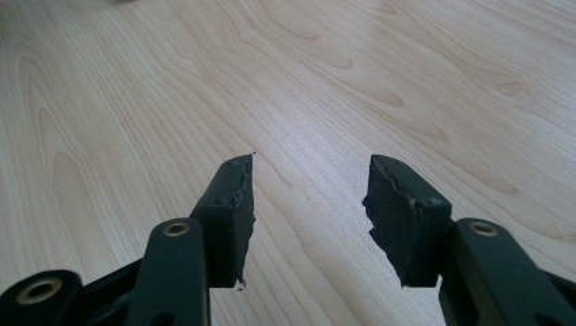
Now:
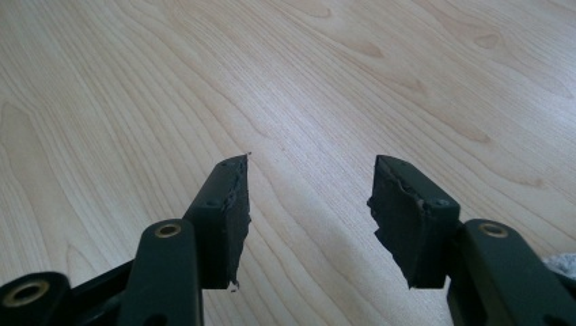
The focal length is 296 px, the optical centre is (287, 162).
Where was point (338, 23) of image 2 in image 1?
[360, 73]
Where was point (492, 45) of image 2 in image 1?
[515, 92]
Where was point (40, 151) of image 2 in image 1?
[85, 197]
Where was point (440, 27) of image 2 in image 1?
[461, 75]
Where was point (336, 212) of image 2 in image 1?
[361, 264]
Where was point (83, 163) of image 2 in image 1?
[123, 210]
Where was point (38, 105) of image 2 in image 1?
[86, 154]
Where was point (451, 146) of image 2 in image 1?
[477, 196]
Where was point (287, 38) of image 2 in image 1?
[310, 89]
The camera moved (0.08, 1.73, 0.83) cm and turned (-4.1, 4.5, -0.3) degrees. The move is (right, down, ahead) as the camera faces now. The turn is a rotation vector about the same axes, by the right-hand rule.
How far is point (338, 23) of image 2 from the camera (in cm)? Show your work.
In image 1: (360, 73)
Lens distortion: small
Without the rotation = (360, 73) rotated by (4.1, -4.5, 0.3) degrees = (338, 51)
Shift in y = 51 − 23 = 28 px
Pixels from centre = 51 − 162 = -111 px
Depth = (focal length × move down − pixels from centre × move ahead) / shift = (296 × 1.73 − (-111) × 0.83) / 28 = (512.08 − (-92.13)) / 28 = 604.21 / 28 = 21.6 cm
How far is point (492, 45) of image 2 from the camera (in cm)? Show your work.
In image 1: (515, 92)
Lens distortion: small
Without the rotation = (515, 92) rotated by (4.1, -4.5, 0.3) degrees = (484, 75)
Shift in y = 75 − 45 = 30 px
Pixels from centre = 75 − 162 = -87 px
Depth = (focal length × move down − pixels from centre × move ahead) / shift = (296 × 1.73 − (-87) × 0.83) / 30 = (512.08 − (-72.21)) / 30 = 584.29 / 30 = 19.5 cm
